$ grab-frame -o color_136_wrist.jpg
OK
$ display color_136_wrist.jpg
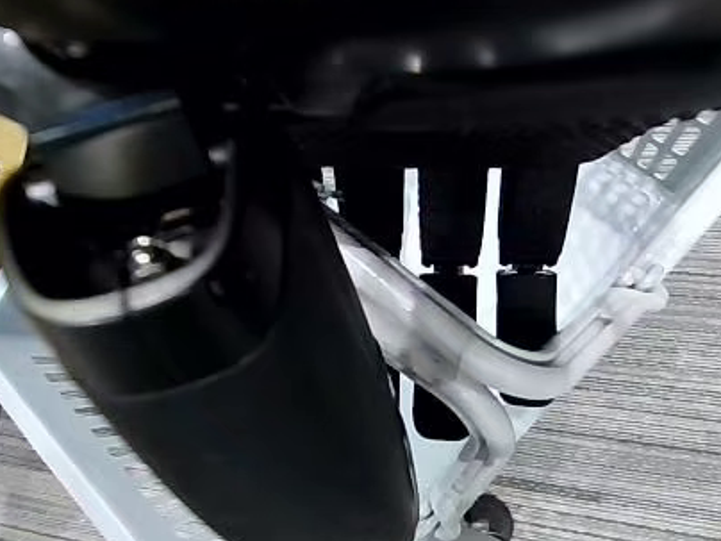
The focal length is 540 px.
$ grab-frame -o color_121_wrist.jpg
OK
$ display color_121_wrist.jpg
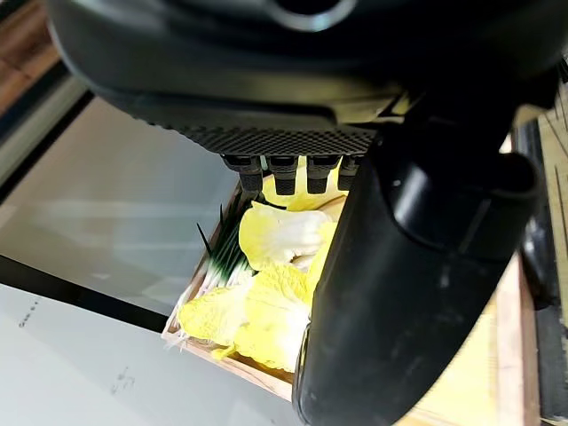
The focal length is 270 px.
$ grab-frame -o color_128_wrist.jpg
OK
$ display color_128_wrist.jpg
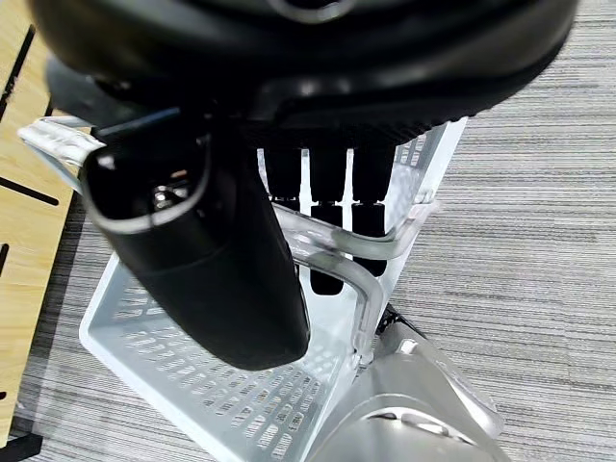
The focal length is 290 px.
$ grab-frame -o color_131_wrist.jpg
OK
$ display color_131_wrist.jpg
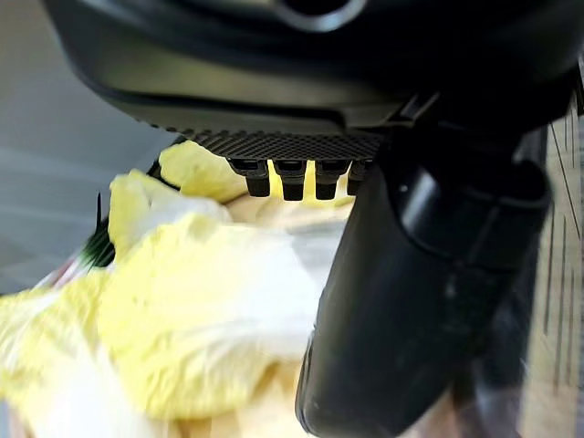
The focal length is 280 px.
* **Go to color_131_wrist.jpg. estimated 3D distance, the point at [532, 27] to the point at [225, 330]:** 21.8 cm.
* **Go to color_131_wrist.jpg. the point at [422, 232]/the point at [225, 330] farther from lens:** The point at [225, 330].
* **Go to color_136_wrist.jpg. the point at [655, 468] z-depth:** 49.5 cm.
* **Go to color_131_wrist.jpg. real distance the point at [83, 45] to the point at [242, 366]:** 20.0 cm.
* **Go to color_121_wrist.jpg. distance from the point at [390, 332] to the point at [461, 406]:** 19.8 cm.
